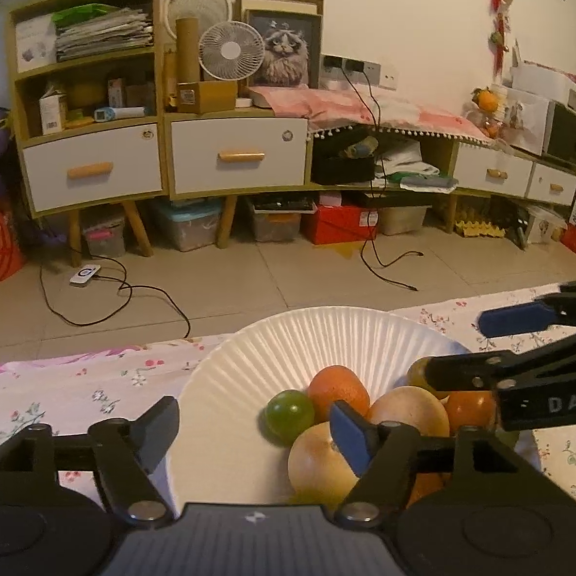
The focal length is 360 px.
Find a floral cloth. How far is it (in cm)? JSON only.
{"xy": [70, 392], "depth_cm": 23.3}
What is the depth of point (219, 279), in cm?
93.9
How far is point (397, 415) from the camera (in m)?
0.178
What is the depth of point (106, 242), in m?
0.978
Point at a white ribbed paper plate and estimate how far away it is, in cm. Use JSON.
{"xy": [221, 460], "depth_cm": 17.2}
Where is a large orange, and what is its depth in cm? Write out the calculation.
Position in the image: (334, 383)
Edges: (308, 396), (365, 388)
Apparent size = √((365 - 308)² + (396 - 388)²) = 58 px
Actual size ≈ 3.3 cm
Depth = focal length × actual size / apparent size = 360 × 3.3 / 58 = 20.5 cm
